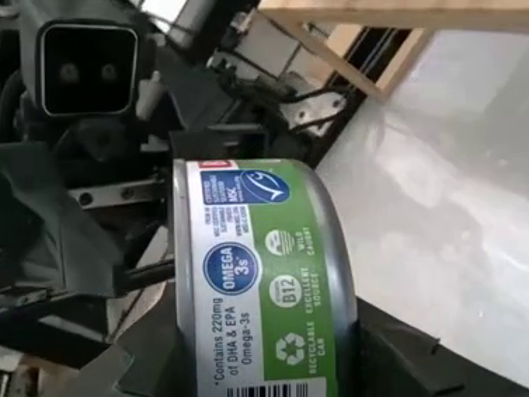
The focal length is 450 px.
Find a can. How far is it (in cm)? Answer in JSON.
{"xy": [258, 317], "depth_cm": 8.1}
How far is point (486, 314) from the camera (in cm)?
30.4
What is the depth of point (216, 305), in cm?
8.2
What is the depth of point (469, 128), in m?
0.38
